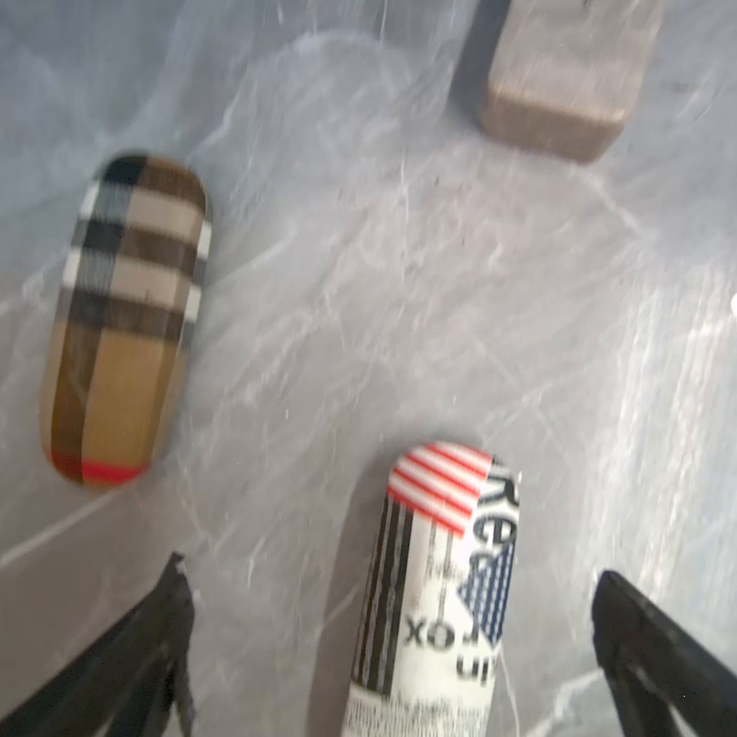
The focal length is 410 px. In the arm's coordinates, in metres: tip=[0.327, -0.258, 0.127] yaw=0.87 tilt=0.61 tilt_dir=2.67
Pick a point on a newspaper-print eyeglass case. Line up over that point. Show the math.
Newspaper-print eyeglass case: at (430, 593)
Spot straight below the gripper: (426, 515)
Error right in the picture ≈ 0.001 m
Error up in the picture ≈ -0.028 m
Picture right, in the arm's axes = (cos(yaw), sin(yaw)) = (cos(0.87), sin(0.87)) = (0.645, 0.764)
Picture up, in the arm's axes = (-sin(yaw), cos(yaw)) = (-0.764, 0.645)
Move = error right × picture right + error up × picture up = 0.001 × (0.645, 0.764) + (-0.028) × (-0.764, 0.645) = (0.022, -0.017) m
New position = tip + move = (0.327, -0.258) + (0.022, -0.017) = (0.349, -0.275) m
Distance to move = √(0.022² + (-0.017)²) = 0.028 m
Lined up before the move (within 0.02 m)? 0.028 ≥ 0.02, so no
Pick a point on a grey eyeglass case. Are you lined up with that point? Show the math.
Grey eyeglass case: at (567, 76)
Spot straight below the gripper: (426, 515)
Error right in the picture ≈ 0.065 m
Error up in the picture ≈ 0.179 m
Picture right, in the arm's axes = (cos(yaw), sin(yaw)) = (cos(0.87), sin(0.87)) = (0.645, 0.764)
Picture up, in the arm's axes = (-sin(yaw), cos(yaw)) = (-0.764, 0.645)
Move = error right × picture right + error up × picture up = 0.065 × (0.645, 0.764) + 0.179 × (-0.764, 0.645) = (-0.095, 0.165) m
New position = tip + move = (0.327, -0.258) + (-0.095, 0.165) = (0.232, -0.093) m
Distance to move = √((-0.095)² + 0.165²) = 0.190 m
Lined up (within 0.02 m)? 0.190 ≥ 0.02, so no
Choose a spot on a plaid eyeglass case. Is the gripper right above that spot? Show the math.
Plaid eyeglass case: at (124, 318)
Spot straight below the gripper: (426, 515)
Error right in the picture ≈ -0.143 m
Error up in the picture ≈ 0.082 m
Picture right, in the arm's axes = (cos(yaw), sin(yaw)) = (cos(0.87), sin(0.87)) = (0.645, 0.764)
Picture up, in the arm's axes = (-sin(yaw), cos(yaw)) = (-0.764, 0.645)
Move = error right × picture right + error up × picture up = -0.143 × (0.645, 0.764) + 0.082 × (-0.764, 0.645) = (-0.155, -0.056) m
New position = tip + move = (0.327, -0.258) + (-0.155, -0.056) = (0.172, -0.314) m
Distance to move = √((-0.155)² + (-0.056)²) = 0.165 m
Lined up (within 0.02 m)? 0.165 ≥ 0.02, so no
